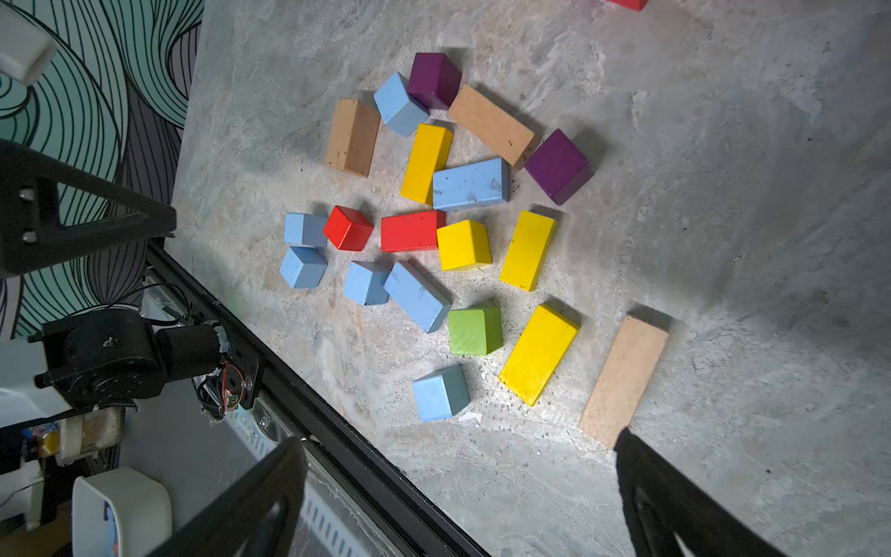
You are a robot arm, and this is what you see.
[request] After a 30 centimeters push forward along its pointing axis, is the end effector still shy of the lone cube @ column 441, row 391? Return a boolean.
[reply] False
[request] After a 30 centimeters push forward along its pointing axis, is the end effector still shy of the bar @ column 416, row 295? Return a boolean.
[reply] False
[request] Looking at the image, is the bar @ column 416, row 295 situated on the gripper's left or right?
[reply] Left.
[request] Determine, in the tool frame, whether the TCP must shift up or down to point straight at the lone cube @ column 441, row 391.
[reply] Down.
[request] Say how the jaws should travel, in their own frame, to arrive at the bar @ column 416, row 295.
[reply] 3.2 centimeters left, 4.5 centimeters down, 16.7 centimeters forward.
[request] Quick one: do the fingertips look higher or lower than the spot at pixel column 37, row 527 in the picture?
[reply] Higher.
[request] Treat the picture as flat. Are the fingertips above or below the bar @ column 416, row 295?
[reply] Below.
